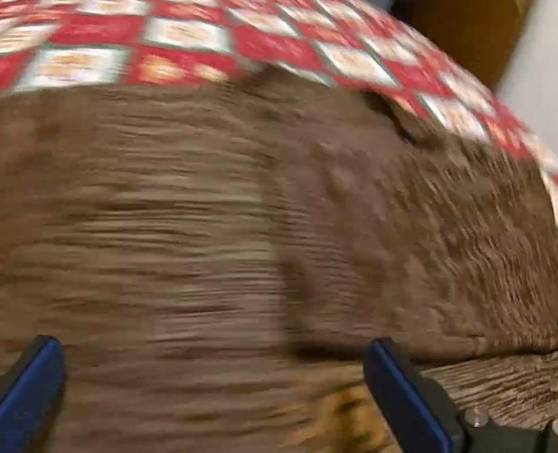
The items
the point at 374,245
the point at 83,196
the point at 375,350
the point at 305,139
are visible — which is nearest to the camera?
the point at 375,350

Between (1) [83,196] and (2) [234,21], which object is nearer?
(1) [83,196]

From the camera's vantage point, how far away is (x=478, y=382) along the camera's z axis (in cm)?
14.3

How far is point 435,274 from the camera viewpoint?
6.97 inches

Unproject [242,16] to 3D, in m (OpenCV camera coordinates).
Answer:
(-0.037, -0.275, 0.414)

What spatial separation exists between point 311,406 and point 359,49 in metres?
0.439

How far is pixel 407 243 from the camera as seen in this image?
18.4 centimetres

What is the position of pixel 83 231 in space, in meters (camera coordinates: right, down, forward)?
(-0.084, 0.002, 0.140)

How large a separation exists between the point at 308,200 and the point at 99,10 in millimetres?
368

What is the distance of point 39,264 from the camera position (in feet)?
0.400

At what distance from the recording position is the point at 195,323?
129 mm

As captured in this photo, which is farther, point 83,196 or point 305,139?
point 305,139

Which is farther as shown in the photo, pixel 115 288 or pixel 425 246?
pixel 425 246

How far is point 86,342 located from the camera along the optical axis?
110 mm

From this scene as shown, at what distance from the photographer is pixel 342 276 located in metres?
0.158

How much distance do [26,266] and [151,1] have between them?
1.410 ft

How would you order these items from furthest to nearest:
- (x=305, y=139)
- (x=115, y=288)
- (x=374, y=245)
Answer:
(x=305, y=139) → (x=374, y=245) → (x=115, y=288)

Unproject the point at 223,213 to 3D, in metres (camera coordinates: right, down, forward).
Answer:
(-0.026, -0.006, 0.170)

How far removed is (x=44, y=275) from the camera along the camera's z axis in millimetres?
120

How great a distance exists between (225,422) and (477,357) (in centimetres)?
12.5

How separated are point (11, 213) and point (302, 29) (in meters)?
0.425

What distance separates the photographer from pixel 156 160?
183mm

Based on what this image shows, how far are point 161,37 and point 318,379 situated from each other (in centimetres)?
33.0
